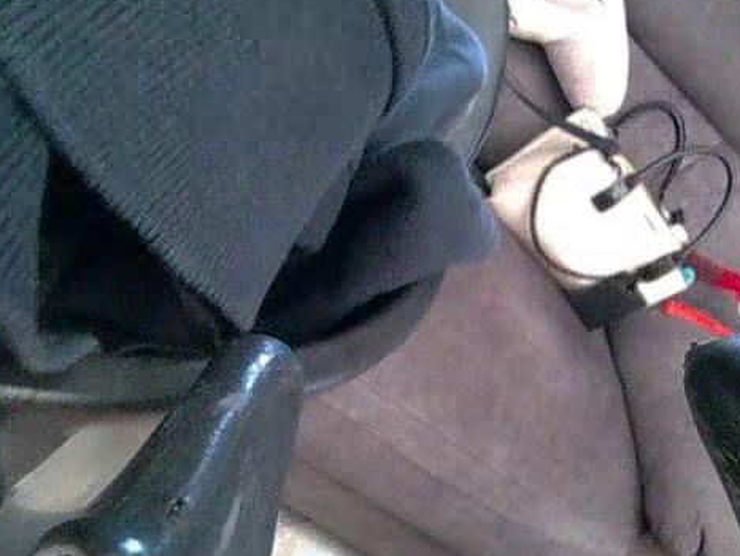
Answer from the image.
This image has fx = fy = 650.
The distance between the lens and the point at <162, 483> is 2.4in.
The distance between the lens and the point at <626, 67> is 35.7in.
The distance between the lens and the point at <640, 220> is 34.0in.
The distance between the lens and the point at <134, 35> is 3.0in.
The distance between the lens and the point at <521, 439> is 28.6in.
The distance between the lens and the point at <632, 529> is 29.9in.
